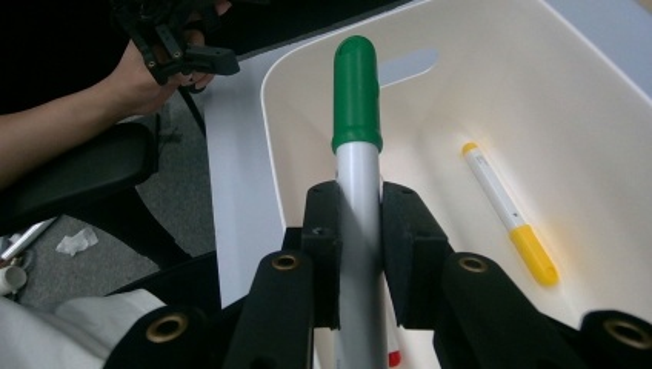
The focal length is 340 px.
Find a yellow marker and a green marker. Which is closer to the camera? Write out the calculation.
Yellow marker: pixel (502, 209), depth ≈ 27.5 cm
Green marker: pixel (354, 93), depth ≈ 12.4 cm
Compare the depths: 12.4 < 27.5
Answer: green marker
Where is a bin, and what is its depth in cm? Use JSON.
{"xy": [608, 129], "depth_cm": 18.1}
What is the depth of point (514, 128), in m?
0.267
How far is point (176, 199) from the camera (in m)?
1.239
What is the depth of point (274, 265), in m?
0.068
